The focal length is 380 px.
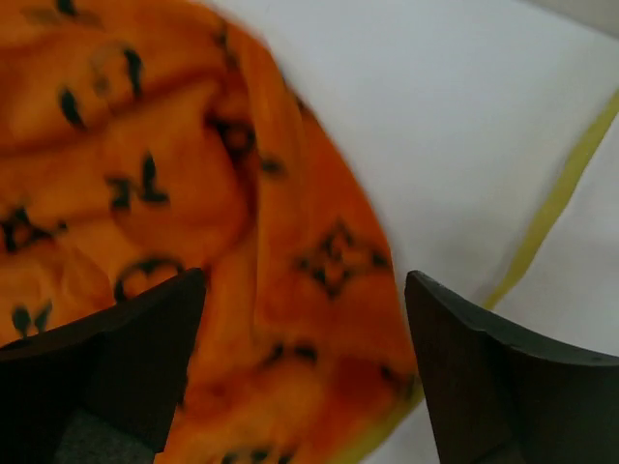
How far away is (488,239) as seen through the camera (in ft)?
0.89

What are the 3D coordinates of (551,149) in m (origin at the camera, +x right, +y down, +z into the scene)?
(0.169, -0.058, 0.272)

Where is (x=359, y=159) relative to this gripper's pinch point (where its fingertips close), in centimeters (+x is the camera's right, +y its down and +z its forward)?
(3.5, -7.0, 12.5)

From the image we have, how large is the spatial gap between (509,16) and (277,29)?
17.0 centimetres

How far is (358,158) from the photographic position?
0.899 ft

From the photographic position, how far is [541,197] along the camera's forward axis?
0.891 ft

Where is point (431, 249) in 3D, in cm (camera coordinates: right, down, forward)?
(8.1, 1.5, 27.2)

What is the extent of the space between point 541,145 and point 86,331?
0.30 metres

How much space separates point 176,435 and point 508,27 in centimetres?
35.2

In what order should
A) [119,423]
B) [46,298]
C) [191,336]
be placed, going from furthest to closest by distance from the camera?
1. [46,298]
2. [191,336]
3. [119,423]

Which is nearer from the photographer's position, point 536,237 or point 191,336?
point 191,336

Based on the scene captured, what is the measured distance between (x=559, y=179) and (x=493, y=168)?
0.05 metres

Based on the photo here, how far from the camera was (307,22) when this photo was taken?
10.89 inches

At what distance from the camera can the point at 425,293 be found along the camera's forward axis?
0.12m

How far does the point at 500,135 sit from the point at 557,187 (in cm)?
5.5

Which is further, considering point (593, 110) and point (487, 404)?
point (593, 110)

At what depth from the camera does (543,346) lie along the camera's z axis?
0.247ft

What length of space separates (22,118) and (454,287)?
0.31 m

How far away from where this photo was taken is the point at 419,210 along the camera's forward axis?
0.894 feet

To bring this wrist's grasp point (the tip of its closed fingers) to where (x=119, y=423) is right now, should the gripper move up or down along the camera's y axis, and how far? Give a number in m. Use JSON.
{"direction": "down", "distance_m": 0.026}

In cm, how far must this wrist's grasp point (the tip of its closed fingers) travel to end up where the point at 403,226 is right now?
14.2

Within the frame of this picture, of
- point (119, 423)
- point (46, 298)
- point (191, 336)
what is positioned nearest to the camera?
point (119, 423)

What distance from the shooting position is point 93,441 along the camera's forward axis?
0.256 ft

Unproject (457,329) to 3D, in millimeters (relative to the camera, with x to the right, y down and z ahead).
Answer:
(34, 25, 93)

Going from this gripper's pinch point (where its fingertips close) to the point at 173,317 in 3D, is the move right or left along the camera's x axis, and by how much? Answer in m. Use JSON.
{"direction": "left", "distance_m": 0.039}

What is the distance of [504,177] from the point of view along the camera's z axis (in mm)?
272

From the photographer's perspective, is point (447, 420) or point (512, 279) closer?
point (447, 420)
